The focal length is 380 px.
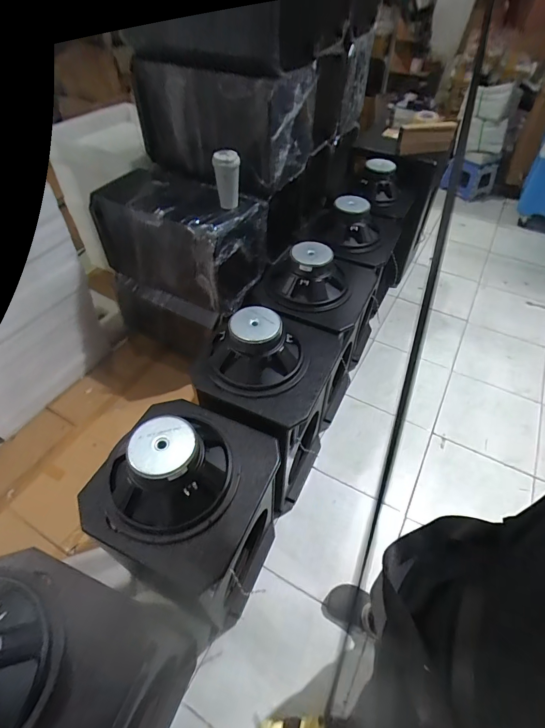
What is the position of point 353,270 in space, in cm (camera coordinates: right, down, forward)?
(27.9, -32.3, 130.1)

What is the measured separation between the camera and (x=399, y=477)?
1.443 meters

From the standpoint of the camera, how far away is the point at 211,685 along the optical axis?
3.432ft

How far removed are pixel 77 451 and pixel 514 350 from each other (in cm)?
206.8

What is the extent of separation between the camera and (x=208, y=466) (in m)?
0.780

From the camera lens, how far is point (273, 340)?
36.82 inches

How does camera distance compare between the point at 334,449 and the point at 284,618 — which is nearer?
the point at 284,618

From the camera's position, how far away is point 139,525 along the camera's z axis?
2.418ft

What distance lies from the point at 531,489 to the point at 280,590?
1.006m

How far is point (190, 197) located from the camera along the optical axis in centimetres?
150.9

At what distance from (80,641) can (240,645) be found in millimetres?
595

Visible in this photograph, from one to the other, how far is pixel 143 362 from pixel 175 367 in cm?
16.7

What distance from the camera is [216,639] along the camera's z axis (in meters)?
1.116

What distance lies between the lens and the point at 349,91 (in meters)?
1.694

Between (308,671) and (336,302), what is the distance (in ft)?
3.548

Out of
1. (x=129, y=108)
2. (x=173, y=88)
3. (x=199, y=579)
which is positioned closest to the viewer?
(x=199, y=579)

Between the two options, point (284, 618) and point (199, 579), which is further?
point (284, 618)

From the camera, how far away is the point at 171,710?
0.984m

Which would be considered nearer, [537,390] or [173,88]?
[173,88]

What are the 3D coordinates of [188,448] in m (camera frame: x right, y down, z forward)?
(-0.167, 0.167, 0.742)

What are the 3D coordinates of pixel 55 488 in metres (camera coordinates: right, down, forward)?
(-0.777, 0.444, 1.343)

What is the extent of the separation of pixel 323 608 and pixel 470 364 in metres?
1.289

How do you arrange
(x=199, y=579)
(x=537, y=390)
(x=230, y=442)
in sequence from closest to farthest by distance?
1. (x=199, y=579)
2. (x=230, y=442)
3. (x=537, y=390)
